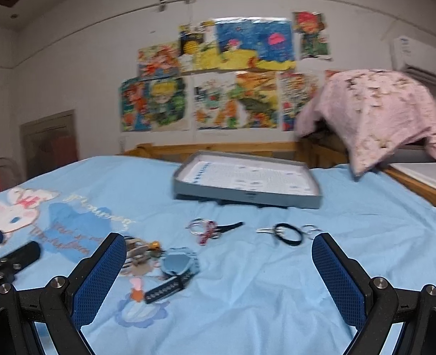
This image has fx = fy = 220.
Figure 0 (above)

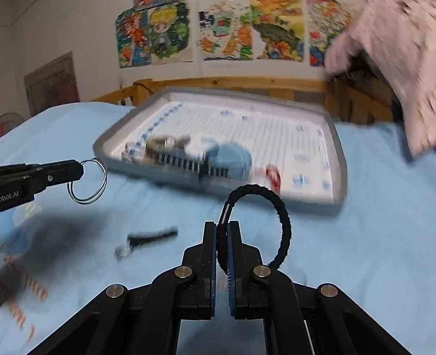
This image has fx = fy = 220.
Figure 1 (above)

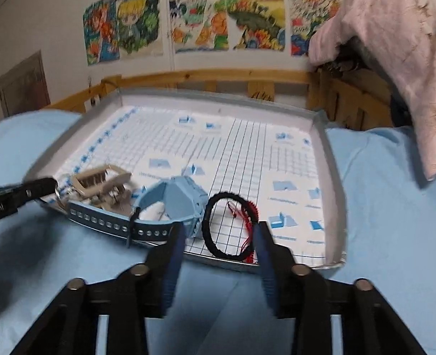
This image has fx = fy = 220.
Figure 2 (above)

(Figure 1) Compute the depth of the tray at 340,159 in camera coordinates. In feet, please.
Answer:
~0.9 feet
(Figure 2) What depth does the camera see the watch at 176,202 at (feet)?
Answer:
~0.6 feet
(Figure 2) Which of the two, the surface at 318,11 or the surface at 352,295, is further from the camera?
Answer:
the surface at 318,11
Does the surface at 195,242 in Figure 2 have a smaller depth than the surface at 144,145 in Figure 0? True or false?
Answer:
true
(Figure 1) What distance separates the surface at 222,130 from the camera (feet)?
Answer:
~1.2 feet
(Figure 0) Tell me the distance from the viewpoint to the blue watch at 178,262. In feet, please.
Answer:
~1.0 feet
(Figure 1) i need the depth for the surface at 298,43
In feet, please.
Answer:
~2.8 feet
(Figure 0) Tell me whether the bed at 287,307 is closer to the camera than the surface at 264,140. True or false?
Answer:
true
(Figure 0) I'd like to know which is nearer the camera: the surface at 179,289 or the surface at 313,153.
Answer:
the surface at 179,289
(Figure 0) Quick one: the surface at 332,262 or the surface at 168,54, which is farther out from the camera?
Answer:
the surface at 168,54
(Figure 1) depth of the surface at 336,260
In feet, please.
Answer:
~0.5 feet
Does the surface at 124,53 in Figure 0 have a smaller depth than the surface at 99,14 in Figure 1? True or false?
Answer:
false
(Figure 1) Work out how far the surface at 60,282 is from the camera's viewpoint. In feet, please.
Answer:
~0.6 feet
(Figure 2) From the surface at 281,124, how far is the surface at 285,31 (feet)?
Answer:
~2.4 feet
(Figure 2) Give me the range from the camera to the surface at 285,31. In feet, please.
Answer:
~2.6 feet
